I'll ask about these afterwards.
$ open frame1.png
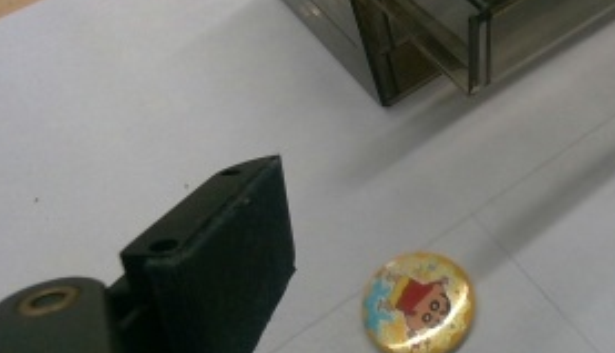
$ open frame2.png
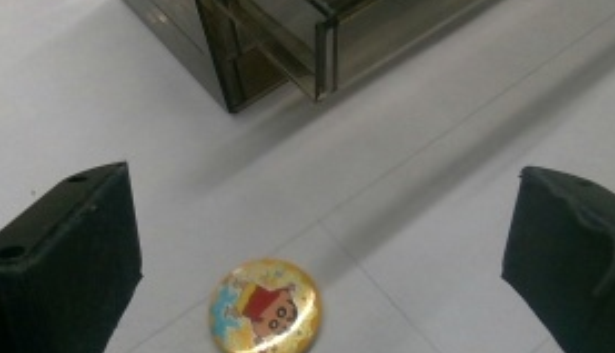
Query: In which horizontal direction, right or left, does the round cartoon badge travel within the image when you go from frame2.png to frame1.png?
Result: Right.
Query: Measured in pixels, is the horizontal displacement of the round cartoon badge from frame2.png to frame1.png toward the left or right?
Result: Right.
